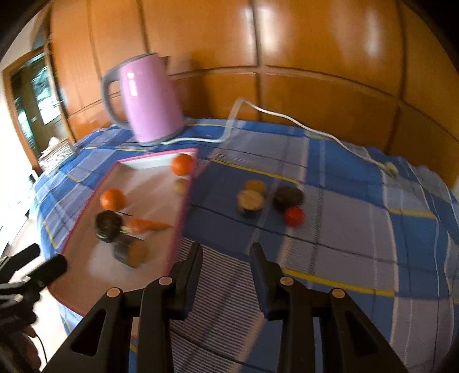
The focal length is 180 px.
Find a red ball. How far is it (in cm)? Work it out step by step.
Pixel: (294, 217)
Endpoints: (294, 205), (294, 226)
Size in pixels = 226 - 205 = 21 px
Physical size ≈ 2.6 cm
Depth = focal length * physical size / size in pixels = 180 * 2.6 / 21 = 22.3 cm
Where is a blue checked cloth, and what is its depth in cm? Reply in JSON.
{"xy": [362, 235], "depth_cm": 18.7}
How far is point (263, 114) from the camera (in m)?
0.438
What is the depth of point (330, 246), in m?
0.186
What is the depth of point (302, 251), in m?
0.188
